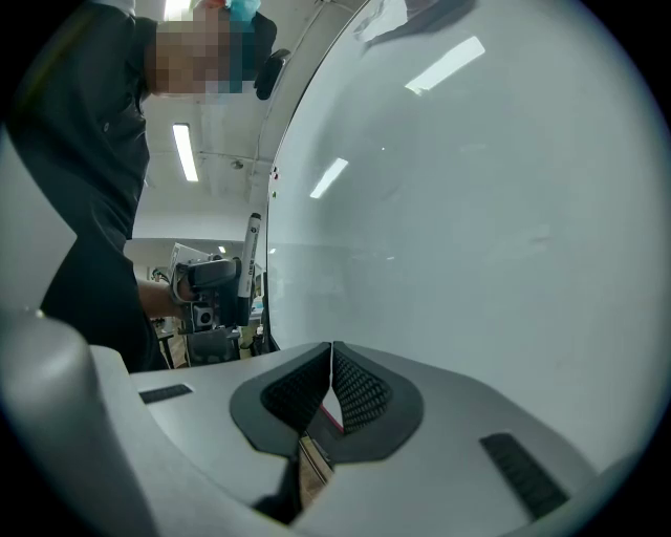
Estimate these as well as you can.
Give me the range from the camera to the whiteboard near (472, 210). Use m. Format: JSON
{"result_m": 0.075}
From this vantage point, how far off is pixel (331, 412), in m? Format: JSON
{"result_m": 0.220}
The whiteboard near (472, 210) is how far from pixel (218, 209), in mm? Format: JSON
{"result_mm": 4022}
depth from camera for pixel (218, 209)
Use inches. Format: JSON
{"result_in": 112.9}
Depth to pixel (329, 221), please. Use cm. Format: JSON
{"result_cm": 22.2}
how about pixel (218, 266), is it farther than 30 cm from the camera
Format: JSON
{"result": false}
